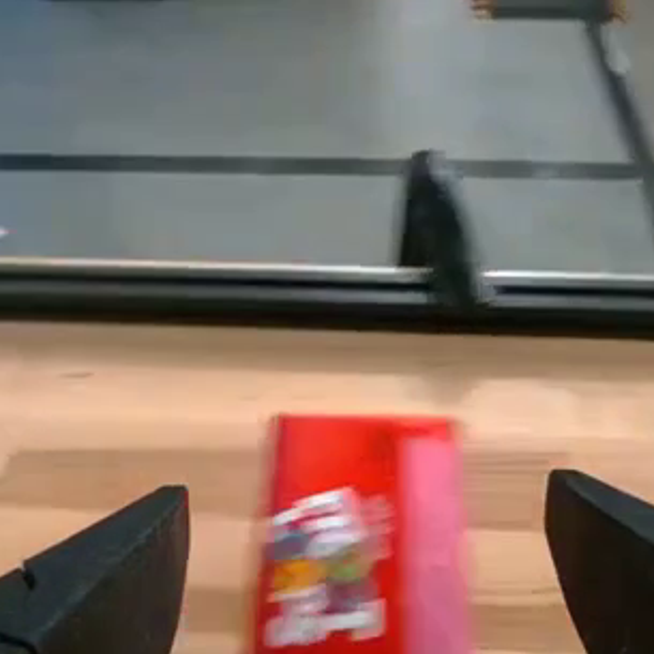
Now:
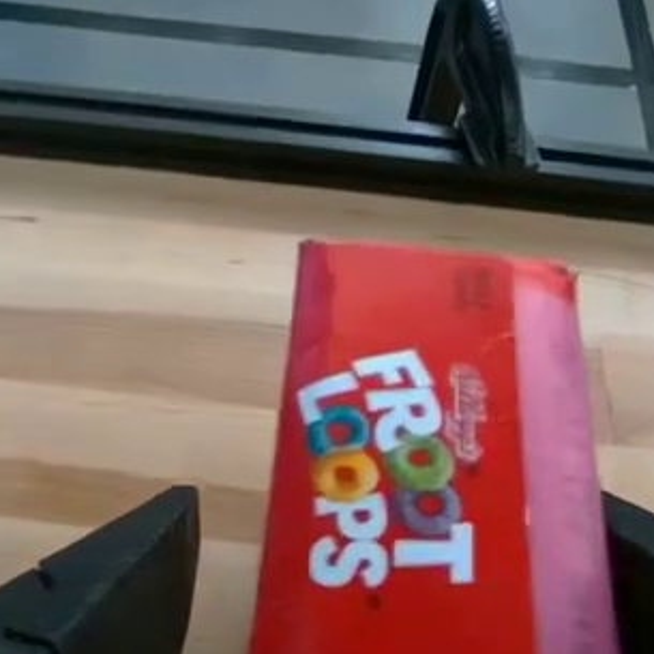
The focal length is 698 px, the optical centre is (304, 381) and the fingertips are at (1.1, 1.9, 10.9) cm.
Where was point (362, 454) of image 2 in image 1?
[306, 560]
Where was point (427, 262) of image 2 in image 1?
[352, 425]
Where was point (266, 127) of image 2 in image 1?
[265, 287]
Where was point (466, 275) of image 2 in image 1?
[378, 433]
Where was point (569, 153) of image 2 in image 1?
[521, 287]
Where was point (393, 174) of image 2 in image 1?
[375, 316]
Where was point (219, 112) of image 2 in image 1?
[225, 278]
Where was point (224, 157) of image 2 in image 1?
[234, 312]
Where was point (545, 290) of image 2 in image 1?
[431, 440]
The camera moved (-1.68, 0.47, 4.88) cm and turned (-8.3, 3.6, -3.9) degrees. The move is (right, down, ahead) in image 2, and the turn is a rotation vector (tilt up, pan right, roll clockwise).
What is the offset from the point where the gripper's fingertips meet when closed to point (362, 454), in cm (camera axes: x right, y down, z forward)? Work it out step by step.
Same point in image 1: (306, 560)
Lens distortion: small
Without the rotation = (306, 560) rotated by (8.3, -3.6, 3.9) degrees = (254, 454)
Disparity in x = 254 - 362 = -108 px
Pixels from centre = 254 - 304 = -50 px
Depth = (focal length · move right - pixels from centre · move ahead) / disparity = (698 · (-1.68) - (-50) · 4.88) / (-108) = (-1172.64 - (-244)) / (-108) = -928.64 / (-108) = 8.6 cm
Right of the camera = (x - centre x) · depth / focal length = (362 - 304) · 8.6 / 698 = 0.7 cm
Down from the camera = (y - centre y) · depth / focal length = (454 - 381) · 8.6 / 698 = 0.9 cm
Offset = (right, down, depth) - fingertips = (0.7, 0.9, 8.6) - (1.1, 1.9, 10.9) = (-0.4, -1.0, -2.3) cm
Between the fingers? maybe
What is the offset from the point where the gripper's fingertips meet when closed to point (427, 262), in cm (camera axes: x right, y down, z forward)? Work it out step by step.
Same point in image 1: (352, 425)
Lens distortion: small
Without the rotation = (352, 425) rotated by (8.3, -3.6, 3.9) degrees = (308, 325)
Disparity in x = 308 - 427 = -119 px
Pixels from centre = 308 - 304 = 4 px
Depth = (focal length · move right - pixels from centre · move ahead) / disparity = (698 · (-1.68) - 4 · 4.88) / (-119) = (-1172.64 - 19.52) / (-119) = -1192.16 / (-119) = 10.0 cm
Right of the camera = (x - centre x) · depth / focal length = (427 - 304) · 10.0 / 698 = 1.8 cm
Down from the camera = (y - centre y) · depth / focal length = (262 - 381) · 10.0 / 698 = -1.7 cm
Offset = (right, down, depth) - fingertips = (1.8, -1.7, 10.0) - (1.1, 1.9, 10.9) = (0.7, -3.6, -0.9) cm
Between the fingers? no
